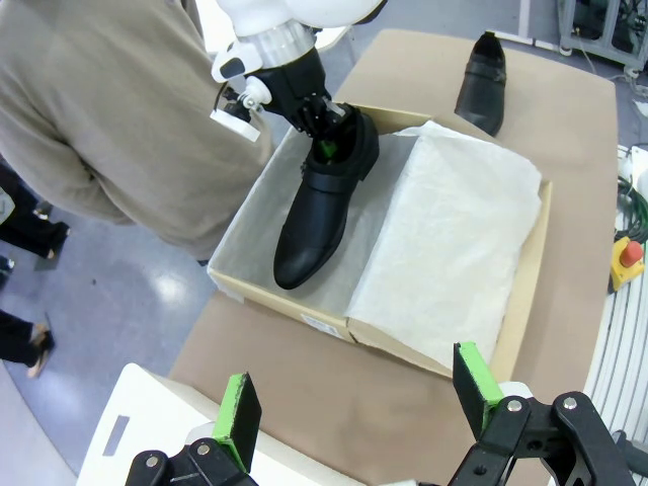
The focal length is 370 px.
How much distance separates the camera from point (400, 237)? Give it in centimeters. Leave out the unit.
44.5
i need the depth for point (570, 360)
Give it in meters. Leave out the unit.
0.419
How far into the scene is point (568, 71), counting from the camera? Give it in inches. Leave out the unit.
24.7
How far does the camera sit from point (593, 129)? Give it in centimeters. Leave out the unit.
55.6
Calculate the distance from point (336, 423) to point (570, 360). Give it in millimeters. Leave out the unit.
344
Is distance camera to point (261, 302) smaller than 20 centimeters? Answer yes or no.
no
